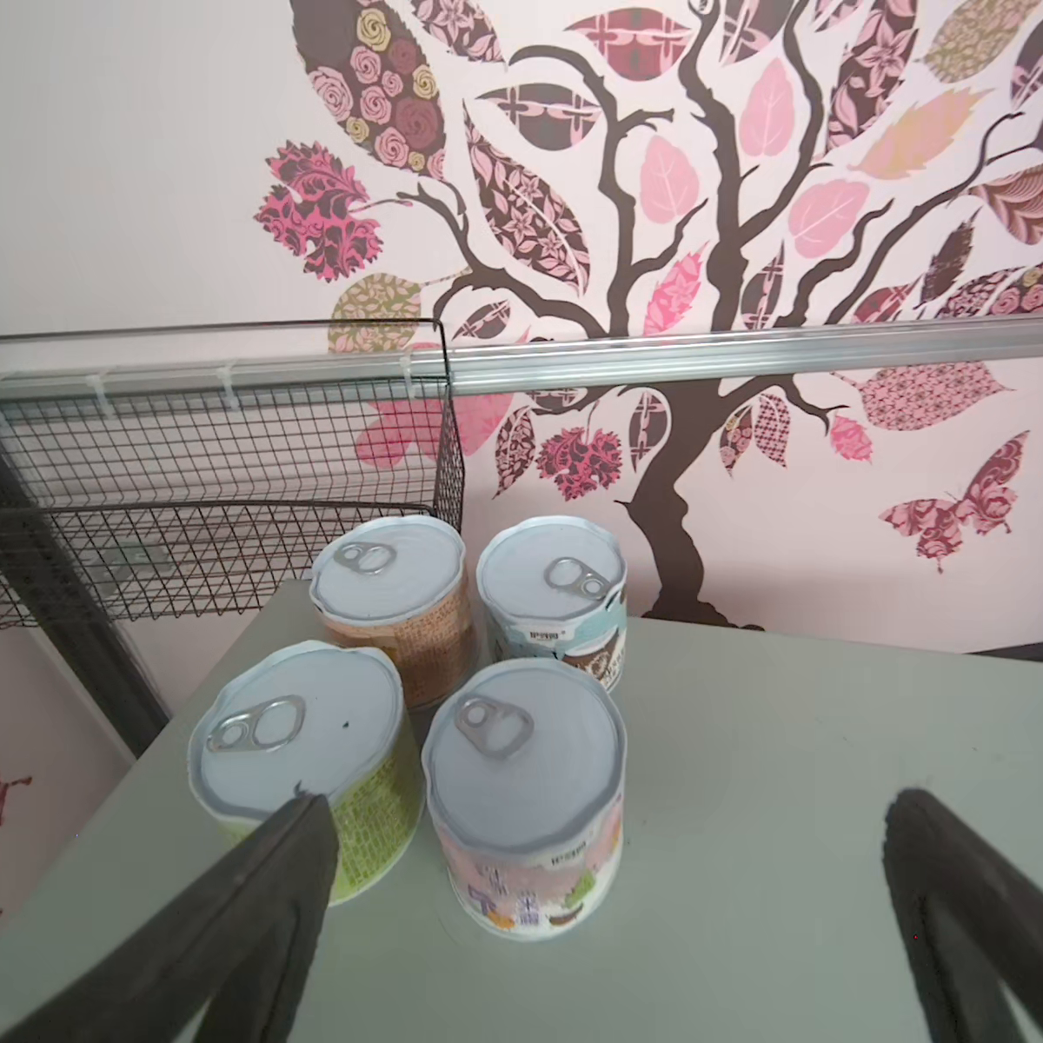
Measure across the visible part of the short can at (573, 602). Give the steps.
Real span ~ 6.6 cm
Opposite edges: (483, 602), (625, 602)
Apparent span = 625 - 483 = 142 px
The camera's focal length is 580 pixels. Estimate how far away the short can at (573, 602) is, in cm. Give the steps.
Distance = focal length * real span / apparent span = 580 * 6.6 / 142 = 27.0 cm
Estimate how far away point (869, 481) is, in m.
0.648
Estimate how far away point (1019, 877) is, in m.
0.072
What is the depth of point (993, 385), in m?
0.602
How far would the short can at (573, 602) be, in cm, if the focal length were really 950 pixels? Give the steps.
Distance = focal length * real span / apparent span = 950 * 6.6 / 142 = 44.2 cm
